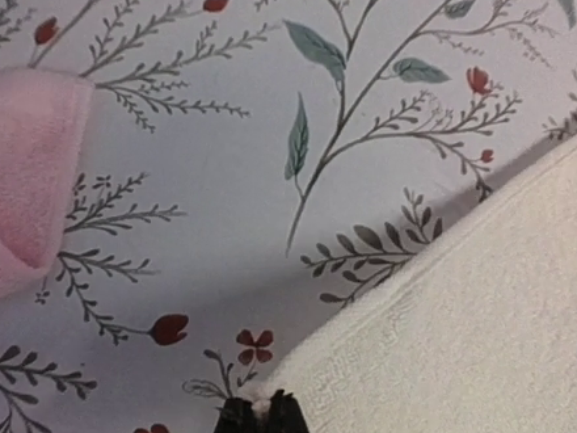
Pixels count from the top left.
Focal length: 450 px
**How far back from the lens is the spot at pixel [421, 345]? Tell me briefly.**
Close to 134mm.

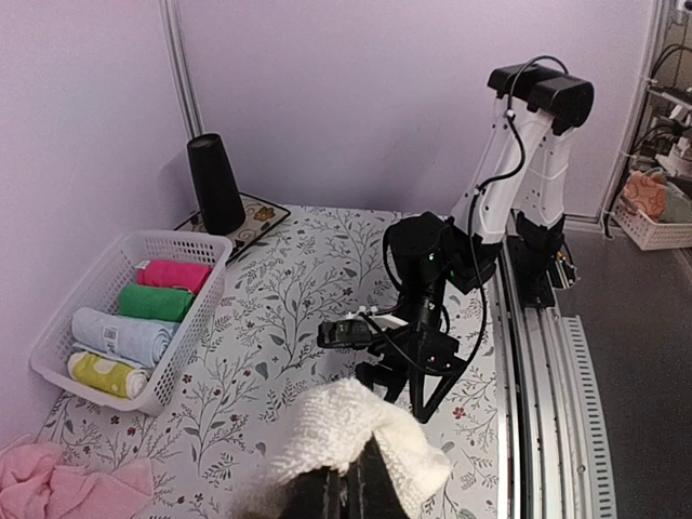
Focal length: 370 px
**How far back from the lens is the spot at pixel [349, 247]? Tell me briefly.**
Close to 752mm.

